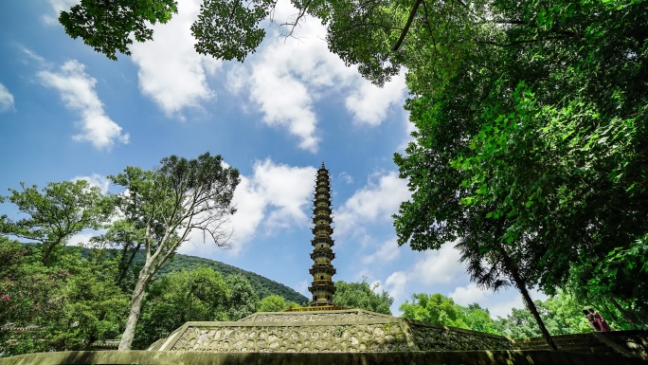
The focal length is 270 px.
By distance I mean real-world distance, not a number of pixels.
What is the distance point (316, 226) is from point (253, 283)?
46.2 meters

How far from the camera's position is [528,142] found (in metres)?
4.84

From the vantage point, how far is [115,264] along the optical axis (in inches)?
792

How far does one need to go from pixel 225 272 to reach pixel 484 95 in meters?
74.6

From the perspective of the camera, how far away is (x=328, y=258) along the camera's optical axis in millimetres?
28047

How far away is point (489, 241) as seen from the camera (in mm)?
8117

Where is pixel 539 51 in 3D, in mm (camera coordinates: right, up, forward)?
(5440, 3300, 6777)

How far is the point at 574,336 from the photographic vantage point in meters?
9.90

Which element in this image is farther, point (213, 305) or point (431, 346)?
point (213, 305)

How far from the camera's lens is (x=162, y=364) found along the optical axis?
7.73 feet

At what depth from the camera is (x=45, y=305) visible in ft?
42.9

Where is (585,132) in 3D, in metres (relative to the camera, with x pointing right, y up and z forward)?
(4.87, 0.93, 4.99)

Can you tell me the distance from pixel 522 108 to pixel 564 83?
8.45ft

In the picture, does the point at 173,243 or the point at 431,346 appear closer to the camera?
the point at 431,346

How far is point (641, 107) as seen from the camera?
421cm

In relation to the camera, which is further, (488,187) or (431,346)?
(431,346)

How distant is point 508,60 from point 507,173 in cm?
454

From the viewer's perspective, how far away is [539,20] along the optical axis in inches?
193

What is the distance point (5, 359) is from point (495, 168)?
23.6 feet

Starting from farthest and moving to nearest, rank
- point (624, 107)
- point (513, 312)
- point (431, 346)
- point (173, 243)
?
point (513, 312), point (173, 243), point (431, 346), point (624, 107)

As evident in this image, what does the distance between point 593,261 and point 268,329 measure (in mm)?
9121

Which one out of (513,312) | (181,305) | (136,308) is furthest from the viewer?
(513,312)

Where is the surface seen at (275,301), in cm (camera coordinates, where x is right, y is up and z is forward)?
(-686, -1665, 3775)
